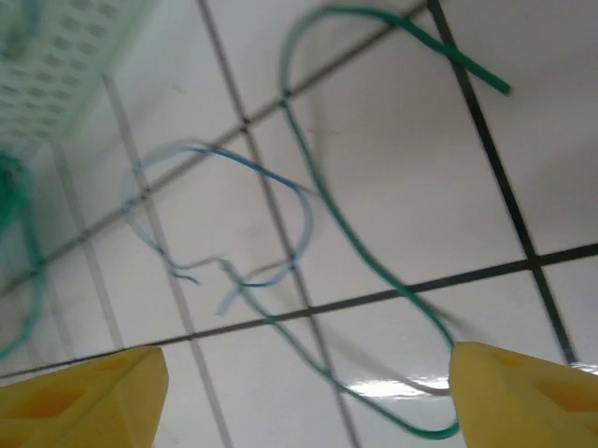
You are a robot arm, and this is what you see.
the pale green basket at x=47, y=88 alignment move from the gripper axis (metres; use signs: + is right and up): (-0.16, 0.05)
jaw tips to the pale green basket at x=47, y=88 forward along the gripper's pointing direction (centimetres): 18
